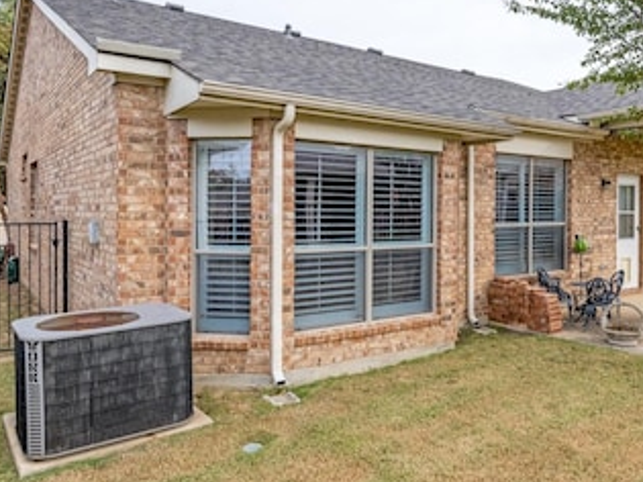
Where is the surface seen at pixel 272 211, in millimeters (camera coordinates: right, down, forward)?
(-459, -310, 5775)

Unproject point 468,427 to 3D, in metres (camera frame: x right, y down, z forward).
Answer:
(1.26, 1.57, 4.67)

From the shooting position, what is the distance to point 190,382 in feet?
16.5

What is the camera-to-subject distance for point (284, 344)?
5.99 metres

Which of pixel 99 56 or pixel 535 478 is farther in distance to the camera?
pixel 99 56

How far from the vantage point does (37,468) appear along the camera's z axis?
4338 mm

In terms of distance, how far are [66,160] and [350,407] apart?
5.83 meters

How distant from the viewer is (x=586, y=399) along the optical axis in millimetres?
5157

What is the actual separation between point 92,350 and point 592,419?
4121mm

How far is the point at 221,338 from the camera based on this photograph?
6.18 metres

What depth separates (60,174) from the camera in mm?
9138

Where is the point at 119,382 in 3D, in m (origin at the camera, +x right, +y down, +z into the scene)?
(-1.53, 1.09, 4.69)

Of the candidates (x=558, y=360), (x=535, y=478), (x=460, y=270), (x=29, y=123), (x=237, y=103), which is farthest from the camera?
(x=29, y=123)

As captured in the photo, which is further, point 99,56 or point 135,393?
point 99,56

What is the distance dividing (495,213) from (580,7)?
3.38m

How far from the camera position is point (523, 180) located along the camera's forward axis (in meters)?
8.82

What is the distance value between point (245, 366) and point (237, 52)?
397cm

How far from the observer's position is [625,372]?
5.88 meters

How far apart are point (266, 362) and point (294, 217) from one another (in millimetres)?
1528

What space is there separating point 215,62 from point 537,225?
5.78 m

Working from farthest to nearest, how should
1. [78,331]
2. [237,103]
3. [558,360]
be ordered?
[558,360] → [237,103] → [78,331]

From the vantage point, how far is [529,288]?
798 centimetres

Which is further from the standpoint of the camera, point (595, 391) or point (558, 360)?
point (558, 360)
